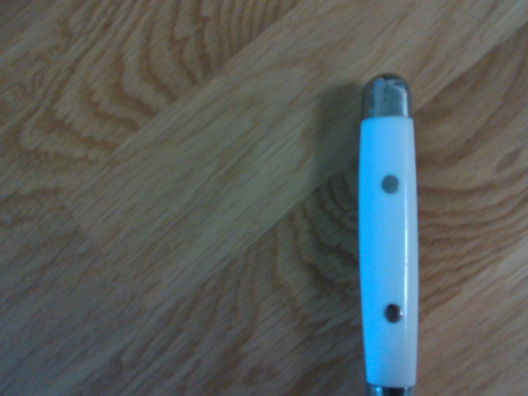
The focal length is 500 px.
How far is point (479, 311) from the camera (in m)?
0.145
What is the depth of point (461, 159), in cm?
14.9
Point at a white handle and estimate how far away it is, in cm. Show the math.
Location: (388, 239)
Opposite edges: (358, 235), (417, 234)
Size in pixels = √((417 − 358)² + (235 − 234)²) = 59 px
Real size ≈ 1.5 cm
Distance = focal length × real size ÷ size in pixels = 500 × 1.5 ÷ 59 = 12.7 cm
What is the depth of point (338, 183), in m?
0.150
